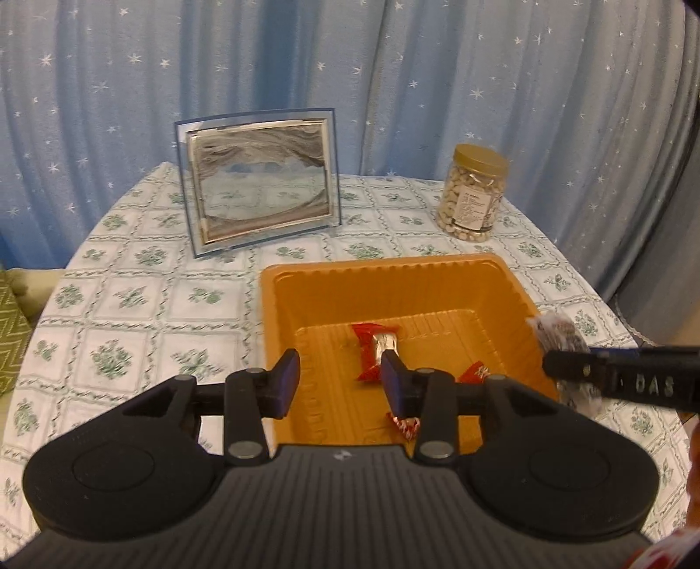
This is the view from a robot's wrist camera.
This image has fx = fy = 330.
Q1. Not the pixel distance, the real one: how far is the green-patterned tablecloth at pixel <131, 297> from the orange tray at pixel <394, 271> (cm)? No need to be exact.
A1. 30 cm.

Q2. Which is the far one, the spot at pixel <258, 349> or the spot at pixel <389, 227>?
A2. The spot at pixel <389, 227>.

Q3. Depth-wise, the spot at pixel <600, 303> or the green-patterned tablecloth at pixel <131, 297>: which comes first?
A3. The green-patterned tablecloth at pixel <131, 297>.

Q4. Depth estimate for the orange tray at pixel <394, 271>, please. [cm] No need to be exact.
A4. 32 cm.

Q5. Work out how far the spot at pixel <381, 24> is from the spot at pixel <389, 227>. [cm] No need to be exact.
A5. 40 cm.

Q6. Depth to the spot at pixel <424, 307>, please. [cm] No need to be exact.
A6. 36 cm.

Q7. What distance is the spot at pixel <239, 179> from the camera at (cm)? No need to be exact.
A7. 38 cm.

